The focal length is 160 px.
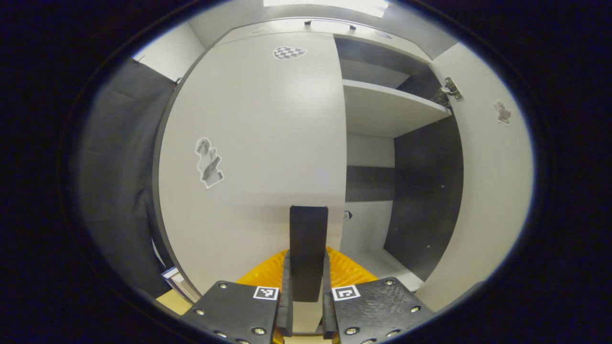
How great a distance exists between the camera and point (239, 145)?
151mm

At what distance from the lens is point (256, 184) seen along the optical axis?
0.151 m

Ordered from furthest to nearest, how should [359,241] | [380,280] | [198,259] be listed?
[359,241], [198,259], [380,280]

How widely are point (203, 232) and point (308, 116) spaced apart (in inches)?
7.96

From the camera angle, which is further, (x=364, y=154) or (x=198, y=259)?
(x=364, y=154)

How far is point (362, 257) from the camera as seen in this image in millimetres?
415

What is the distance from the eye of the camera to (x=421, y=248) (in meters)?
0.258

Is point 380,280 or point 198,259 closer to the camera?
point 380,280

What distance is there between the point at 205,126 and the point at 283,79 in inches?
4.54

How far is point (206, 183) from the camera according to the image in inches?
5.89

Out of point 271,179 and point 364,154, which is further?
point 364,154

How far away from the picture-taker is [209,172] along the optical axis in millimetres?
150

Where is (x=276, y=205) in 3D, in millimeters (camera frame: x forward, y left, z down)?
(151, 30, 36)

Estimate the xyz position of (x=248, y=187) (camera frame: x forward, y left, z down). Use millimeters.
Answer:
(151, 59, 15)

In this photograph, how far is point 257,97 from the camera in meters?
0.151

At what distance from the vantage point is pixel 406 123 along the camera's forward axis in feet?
0.982

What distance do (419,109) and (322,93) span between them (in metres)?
0.212

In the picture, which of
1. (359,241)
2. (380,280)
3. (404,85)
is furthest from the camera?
(359,241)

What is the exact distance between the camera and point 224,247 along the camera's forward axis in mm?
149

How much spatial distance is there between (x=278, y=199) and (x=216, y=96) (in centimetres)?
17.0

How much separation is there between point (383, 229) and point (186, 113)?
0.622 metres

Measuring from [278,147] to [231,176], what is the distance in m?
0.062

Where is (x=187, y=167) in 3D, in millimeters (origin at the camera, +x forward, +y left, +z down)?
(149, 146, -9)
